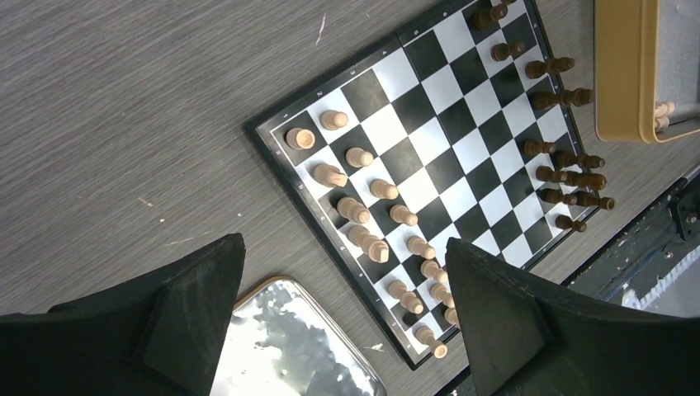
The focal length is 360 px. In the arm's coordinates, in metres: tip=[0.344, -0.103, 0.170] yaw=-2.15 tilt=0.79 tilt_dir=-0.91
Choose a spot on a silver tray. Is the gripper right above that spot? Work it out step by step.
Silver tray: at (290, 355)
Where the gripper would land: (285, 196)
Error right in the image ≈ 0.002 m
Error up in the image ≈ -0.143 m
Image right, in the arm's axes = (cos(yaw), sin(yaw)) = (cos(-2.15), sin(-2.15)) = (-0.547, -0.837)
Image up, in the arm's axes = (-sin(yaw), cos(yaw)) = (0.837, -0.547)
Move = error right · image right + error up · image up = 0.002 · (-0.547, -0.837) + (-0.143) · (0.837, -0.547) = (-0.121, 0.077) m
Goal = tip + move = (0.344, -0.103) + (-0.121, 0.077) = (0.223, -0.026) m
Length of the move = √((-0.121)² + 0.077²) = 0.143 m
Lined up (within 0.02 m)? 0.143 ≥ 0.02, so no
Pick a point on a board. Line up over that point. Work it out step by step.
Board: at (443, 119)
Where the gripper would land: (285, 196)
Error right in the image ≈ 0.136 m
Error up in the image ≈ 0.065 m
Image right, in the arm's axes = (cos(yaw), sin(yaw)) = (cos(-2.15), sin(-2.15)) = (-0.547, -0.837)
Image up, in the arm's axes = (-sin(yaw), cos(yaw)) = (0.837, -0.547)
Move = error right · image right + error up · image up = 0.136 · (-0.547, -0.837) + 0.065 · (0.837, -0.547) = (-0.020, -0.149) m
Goal = tip + move = (0.344, -0.103) + (-0.020, -0.149) = (0.324, -0.252) m
Length of the move = √((-0.020)² + (-0.149)²) = 0.150 m
Lined up to begin with (within 0.02 m)? 0.150 ≥ 0.02, so no
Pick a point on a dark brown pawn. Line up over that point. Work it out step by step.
Dark brown pawn: at (565, 223)
Where the gripper would land: (285, 196)
Error right in the image ≈ 0.291 m
Error up in the image ≈ -0.037 m
Image right, in the arm's axes = (cos(yaw), sin(yaw)) = (cos(-2.15), sin(-2.15)) = (-0.547, -0.837)
Image up, in the arm's axes = (-sin(yaw), cos(yaw)) = (0.837, -0.547)
Move = error right · image right + error up · image up = 0.291 · (-0.547, -0.837) + (-0.037) · (0.837, -0.547) = (-0.190, -0.223) m
Goal = tip + move = (0.344, -0.103) + (-0.190, -0.223) = (0.154, -0.326) m
Length of the move = √((-0.190)² + (-0.223)²) = 0.293 m
Lined up to begin with (within 0.02 m)? 0.293 ≥ 0.02, so no
